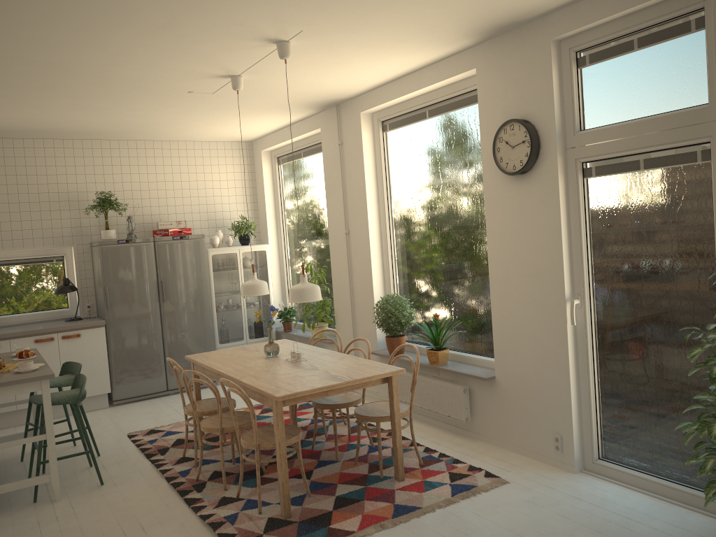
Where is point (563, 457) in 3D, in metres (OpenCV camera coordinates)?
(1.34, 1.26, 4.05)

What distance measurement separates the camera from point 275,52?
165 inches

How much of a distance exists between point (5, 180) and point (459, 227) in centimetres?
477

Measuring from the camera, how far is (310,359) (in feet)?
14.7

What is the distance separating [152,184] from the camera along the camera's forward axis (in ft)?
23.8

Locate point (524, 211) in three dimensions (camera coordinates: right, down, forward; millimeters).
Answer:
(1114, -350, 4143)

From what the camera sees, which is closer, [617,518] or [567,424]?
[617,518]

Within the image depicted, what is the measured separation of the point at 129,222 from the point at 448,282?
144 inches

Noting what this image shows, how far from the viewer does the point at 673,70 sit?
131 inches

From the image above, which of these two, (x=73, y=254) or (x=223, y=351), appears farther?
(x=73, y=254)

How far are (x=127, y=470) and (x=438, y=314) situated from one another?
2.65m

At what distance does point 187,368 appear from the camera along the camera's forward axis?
6.95 meters

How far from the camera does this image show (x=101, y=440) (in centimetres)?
544

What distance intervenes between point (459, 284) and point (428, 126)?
4.41 ft

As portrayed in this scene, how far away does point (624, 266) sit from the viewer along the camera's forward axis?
3674 mm

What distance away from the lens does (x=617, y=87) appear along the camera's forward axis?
142 inches

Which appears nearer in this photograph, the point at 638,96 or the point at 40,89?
the point at 638,96

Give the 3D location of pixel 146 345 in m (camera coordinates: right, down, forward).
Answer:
(-2.29, 0.88, 6.72)

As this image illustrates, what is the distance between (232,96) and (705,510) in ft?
14.8

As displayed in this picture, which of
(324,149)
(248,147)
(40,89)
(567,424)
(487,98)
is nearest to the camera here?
(567,424)

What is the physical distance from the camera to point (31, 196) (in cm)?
659

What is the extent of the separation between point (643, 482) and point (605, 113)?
86.4 inches

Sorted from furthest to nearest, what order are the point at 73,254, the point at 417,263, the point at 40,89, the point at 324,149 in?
1. the point at 73,254
2. the point at 324,149
3. the point at 417,263
4. the point at 40,89
